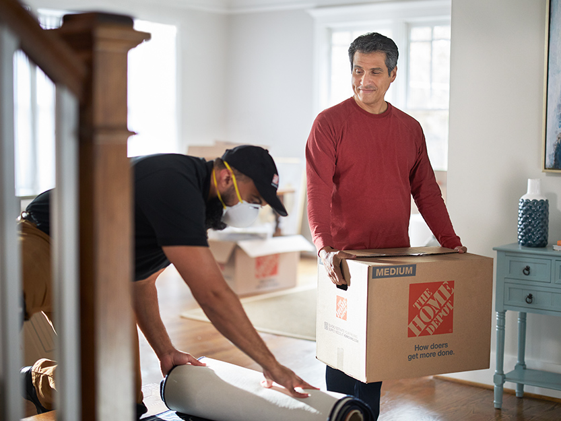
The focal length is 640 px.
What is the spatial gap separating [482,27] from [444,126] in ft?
9.57

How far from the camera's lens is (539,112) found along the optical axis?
2.88 metres

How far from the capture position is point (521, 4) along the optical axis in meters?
2.88

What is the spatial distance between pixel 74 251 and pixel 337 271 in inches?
44.3

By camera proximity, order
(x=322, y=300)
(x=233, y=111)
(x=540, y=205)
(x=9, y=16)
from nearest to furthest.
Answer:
1. (x=9, y=16)
2. (x=322, y=300)
3. (x=540, y=205)
4. (x=233, y=111)

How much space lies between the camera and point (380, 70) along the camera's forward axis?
7.04 ft

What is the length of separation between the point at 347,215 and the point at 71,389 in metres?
1.37

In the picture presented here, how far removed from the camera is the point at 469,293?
6.72 ft

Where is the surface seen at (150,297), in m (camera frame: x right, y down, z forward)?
(-0.40, 0.27, 1.99)

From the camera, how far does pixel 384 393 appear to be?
297 centimetres

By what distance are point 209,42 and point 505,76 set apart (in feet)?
15.2

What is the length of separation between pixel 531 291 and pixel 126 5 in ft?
16.1

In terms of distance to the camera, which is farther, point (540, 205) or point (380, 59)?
point (540, 205)

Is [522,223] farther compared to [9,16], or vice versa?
[522,223]

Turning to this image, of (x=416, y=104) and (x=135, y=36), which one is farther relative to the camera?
(x=416, y=104)

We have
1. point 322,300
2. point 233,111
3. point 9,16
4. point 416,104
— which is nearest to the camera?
point 9,16

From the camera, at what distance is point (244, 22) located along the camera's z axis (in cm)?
709

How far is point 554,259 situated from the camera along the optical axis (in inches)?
104

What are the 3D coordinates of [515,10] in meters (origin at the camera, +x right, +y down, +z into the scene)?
(1.05, -0.89, 2.89)

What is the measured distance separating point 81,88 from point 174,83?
19.5 ft

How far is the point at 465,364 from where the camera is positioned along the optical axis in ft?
6.77

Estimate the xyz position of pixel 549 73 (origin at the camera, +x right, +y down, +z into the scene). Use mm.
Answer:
(1165, -596, 2817)

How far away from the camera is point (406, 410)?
8.98 feet
